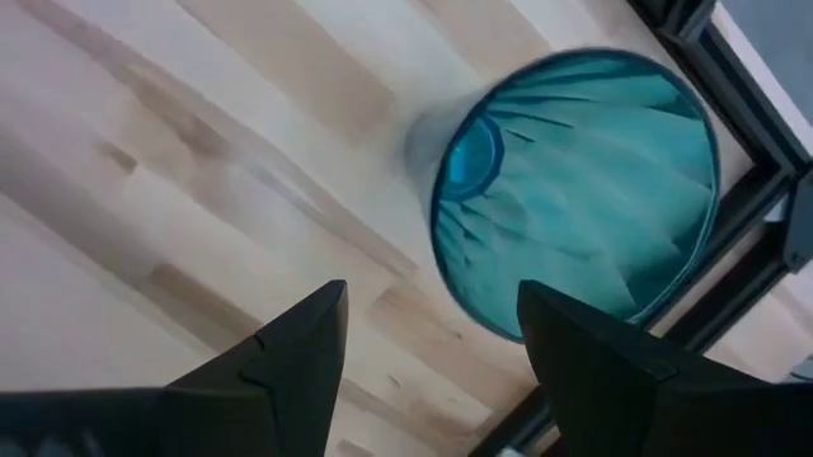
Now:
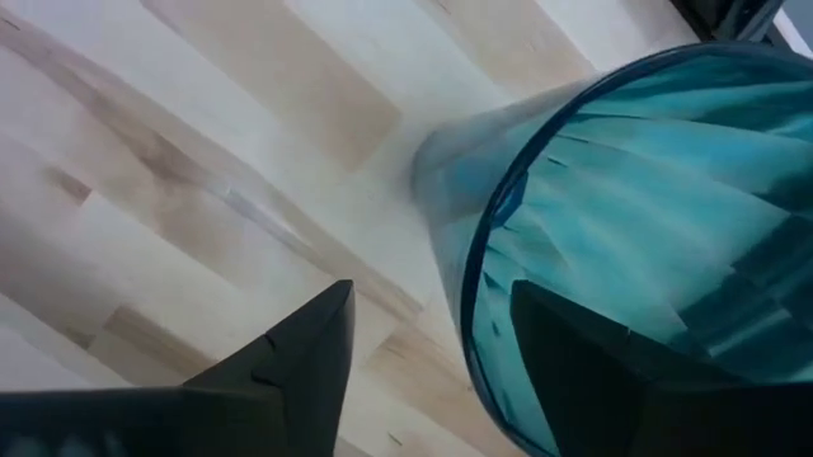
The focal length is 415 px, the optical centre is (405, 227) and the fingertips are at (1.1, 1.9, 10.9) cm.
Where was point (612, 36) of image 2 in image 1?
[574, 29]
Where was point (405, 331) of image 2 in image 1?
[402, 286]
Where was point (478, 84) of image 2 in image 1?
[459, 70]
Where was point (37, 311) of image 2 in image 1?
[95, 263]
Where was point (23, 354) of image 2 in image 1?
[92, 294]
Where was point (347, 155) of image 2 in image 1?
[351, 132]
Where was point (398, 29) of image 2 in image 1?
[391, 24]
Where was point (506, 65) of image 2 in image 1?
[483, 53]
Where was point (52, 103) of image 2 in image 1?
[107, 90]
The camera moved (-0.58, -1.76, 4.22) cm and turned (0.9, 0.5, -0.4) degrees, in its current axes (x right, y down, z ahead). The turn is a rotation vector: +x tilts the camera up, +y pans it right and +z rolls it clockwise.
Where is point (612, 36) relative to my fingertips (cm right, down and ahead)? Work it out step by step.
In image 1: (574, 29)
Lens distortion: small
With the camera's turn undone = (574, 29) rotated by (-0.9, -0.5, 0.4) degrees = (570, 39)
Disparity in x = 570 - 612 = -42 px
Pixels from centre = 570 - 405 = 165 px
Depth = (focal length * move right - pixels from centre * move ahead) / disparity = (415 * (-0.58) - 165 * 4.22) / (-42) = (-240.7 - 696.3) / (-42) = -937 / (-42) = 22.3 cm
Right of the camera ~ 11.3 cm
Down from the camera ~ -10.4 cm
Offset = (right, down, depth) - fingertips = (11.3, -10.4, 22.3) - (1.1, 1.9, 10.9) = (10.2, -12.3, 11.4) cm
Between the fingers? no
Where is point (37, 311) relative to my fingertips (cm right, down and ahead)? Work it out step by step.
In image 1: (95, 263)
Lens distortion: small
With the camera's turn undone = (95, 263) rotated by (-0.9, -0.5, 0.4) degrees = (89, 268)
Disparity in x = 89 - 37 = 52 px
Pixels from centre = 89 - 405 = -316 px
Depth = (focal length * move right - pixels from centre * move ahead) / disparity = (415 * (-0.58) - (-316) * 4.22) / 52 = (-240.7 - (-1333.52)) / 52 = 1092.82 / 52 = 21.0 cm
Right of the camera ~ -18.9 cm
Down from the camera ~ 4.3 cm
Offset = (right, down, depth) - fingertips = (-18.9, 4.3, 21.0) - (1.1, 1.9, 10.9) = (-20.0, 2.4, 10.1) cm
Between the fingers? no
